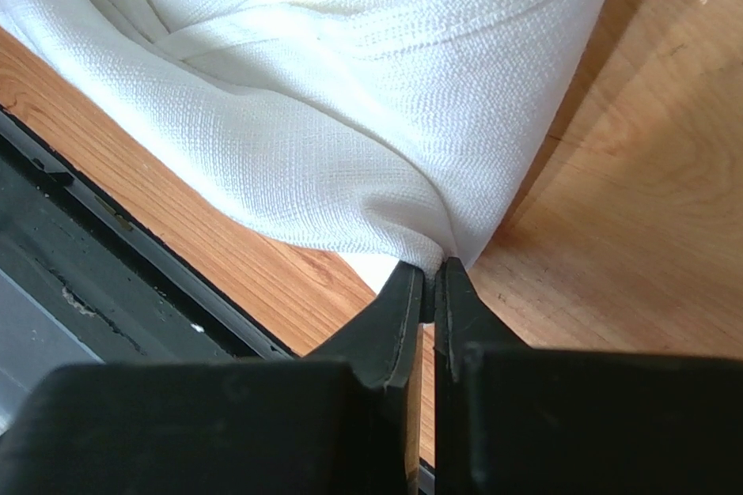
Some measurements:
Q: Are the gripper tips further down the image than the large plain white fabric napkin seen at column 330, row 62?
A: Yes.
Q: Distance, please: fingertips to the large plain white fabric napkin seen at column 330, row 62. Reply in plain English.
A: The distance from the fingertips to the large plain white fabric napkin is 63 mm.
